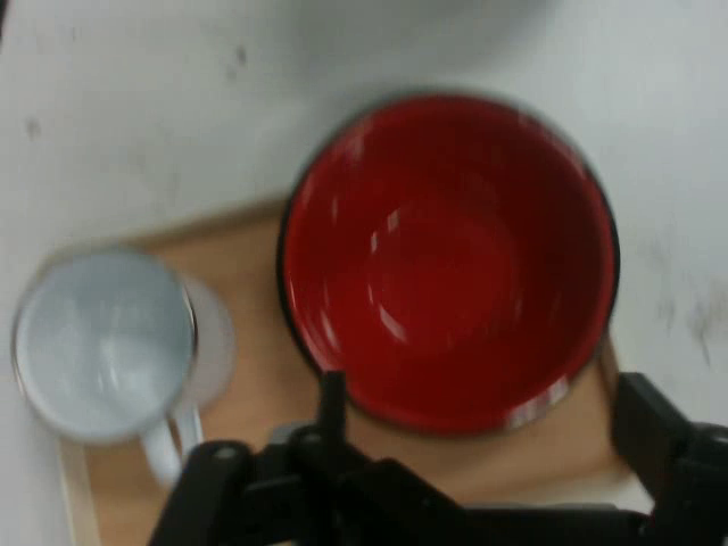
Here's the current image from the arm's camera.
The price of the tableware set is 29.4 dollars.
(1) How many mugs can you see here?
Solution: Just one
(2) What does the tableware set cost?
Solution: The tableware set costs 29.4 dollars.
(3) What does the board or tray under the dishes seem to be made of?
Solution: It looks like it is made of light brown wood.
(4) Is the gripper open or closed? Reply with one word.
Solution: Open
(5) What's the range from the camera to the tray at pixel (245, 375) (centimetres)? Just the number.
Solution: 38.0
